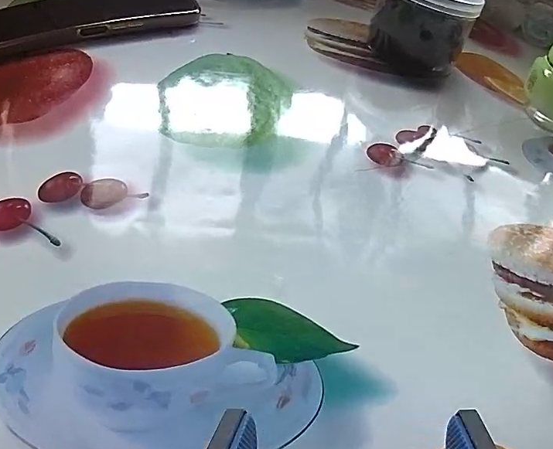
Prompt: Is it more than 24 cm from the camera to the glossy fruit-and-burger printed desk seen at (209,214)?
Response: Nope.

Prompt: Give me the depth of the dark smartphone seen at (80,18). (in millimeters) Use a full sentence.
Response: The dark smartphone seen at (80,18) is at a depth of 275 mm.

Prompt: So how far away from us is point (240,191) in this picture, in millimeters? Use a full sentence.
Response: The depth of point (240,191) is 197 mm.

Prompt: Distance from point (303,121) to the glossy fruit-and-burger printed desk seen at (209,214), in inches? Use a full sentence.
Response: From the glossy fruit-and-burger printed desk seen at (209,214) to point (303,121) it is 3.2 in.

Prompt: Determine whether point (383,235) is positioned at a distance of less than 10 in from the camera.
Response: Yep.

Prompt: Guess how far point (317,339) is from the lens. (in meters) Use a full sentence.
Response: The camera is separated from point (317,339) by 0.155 m.

